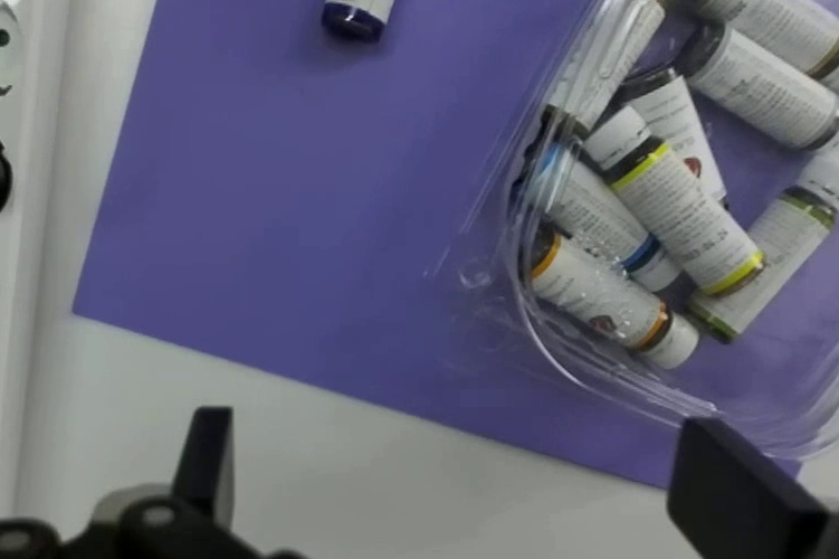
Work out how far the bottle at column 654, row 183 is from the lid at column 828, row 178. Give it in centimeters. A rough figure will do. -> They're about 7 centimeters apart.
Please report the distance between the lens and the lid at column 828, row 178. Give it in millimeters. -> Estimated at 314 millimeters.
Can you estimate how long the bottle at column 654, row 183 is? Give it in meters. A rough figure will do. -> around 0.08 meters
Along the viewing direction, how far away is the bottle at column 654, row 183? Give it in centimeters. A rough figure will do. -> Somewhere near 30 centimeters.
